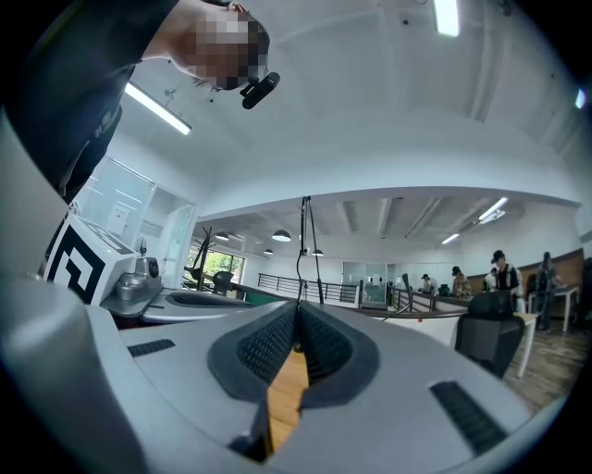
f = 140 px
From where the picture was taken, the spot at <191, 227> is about 2.6 m away.
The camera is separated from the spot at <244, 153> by 2.7 m.
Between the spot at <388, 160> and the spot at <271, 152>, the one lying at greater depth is the spot at <271, 152>.
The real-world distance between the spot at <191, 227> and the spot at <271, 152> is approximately 2.3 m.
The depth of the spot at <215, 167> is 3.0 m.
